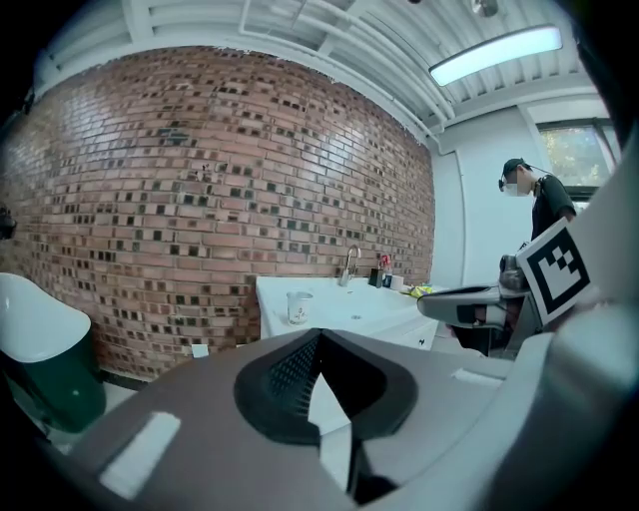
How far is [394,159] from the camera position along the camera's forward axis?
1.179 metres

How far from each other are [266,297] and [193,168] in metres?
0.714

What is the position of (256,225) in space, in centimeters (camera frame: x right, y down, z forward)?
(-31.2, -14.7, 71.3)

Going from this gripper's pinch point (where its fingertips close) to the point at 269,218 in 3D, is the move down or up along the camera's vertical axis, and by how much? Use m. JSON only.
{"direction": "up", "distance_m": 0.240}

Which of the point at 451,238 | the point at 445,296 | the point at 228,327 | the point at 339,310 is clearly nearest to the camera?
the point at 445,296

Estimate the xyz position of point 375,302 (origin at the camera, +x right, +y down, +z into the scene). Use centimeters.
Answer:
(29.8, 25.3, 73.5)

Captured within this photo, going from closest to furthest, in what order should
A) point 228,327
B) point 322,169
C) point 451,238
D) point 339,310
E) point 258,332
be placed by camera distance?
point 339,310
point 228,327
point 258,332
point 322,169
point 451,238

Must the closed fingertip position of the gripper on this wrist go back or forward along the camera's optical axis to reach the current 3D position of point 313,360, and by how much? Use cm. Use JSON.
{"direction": "back", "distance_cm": 2.4}

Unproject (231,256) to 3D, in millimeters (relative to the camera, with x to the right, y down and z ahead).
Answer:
(-424, 13, 670)

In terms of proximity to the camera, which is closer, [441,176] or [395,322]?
[395,322]

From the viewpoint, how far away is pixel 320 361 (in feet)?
0.312

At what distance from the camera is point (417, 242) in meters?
1.398

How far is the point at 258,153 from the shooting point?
67.9cm

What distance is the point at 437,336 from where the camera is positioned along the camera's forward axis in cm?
82.9

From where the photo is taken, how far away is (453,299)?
11.8 centimetres

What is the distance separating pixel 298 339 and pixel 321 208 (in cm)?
85.4

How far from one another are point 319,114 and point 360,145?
386mm

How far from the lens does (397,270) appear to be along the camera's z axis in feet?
4.110

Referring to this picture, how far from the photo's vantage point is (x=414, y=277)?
1416 mm

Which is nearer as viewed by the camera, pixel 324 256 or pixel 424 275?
pixel 324 256

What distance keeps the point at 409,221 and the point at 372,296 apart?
3.085 ft

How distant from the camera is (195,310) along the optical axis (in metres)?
0.598

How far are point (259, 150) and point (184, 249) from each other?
62.7 cm

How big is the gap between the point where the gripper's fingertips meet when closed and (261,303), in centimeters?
46.4

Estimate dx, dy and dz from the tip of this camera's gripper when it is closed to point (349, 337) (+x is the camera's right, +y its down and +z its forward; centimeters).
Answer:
(1.2, 0.0, -2.2)

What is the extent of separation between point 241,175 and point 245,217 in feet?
0.717

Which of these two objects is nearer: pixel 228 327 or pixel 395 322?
pixel 395 322
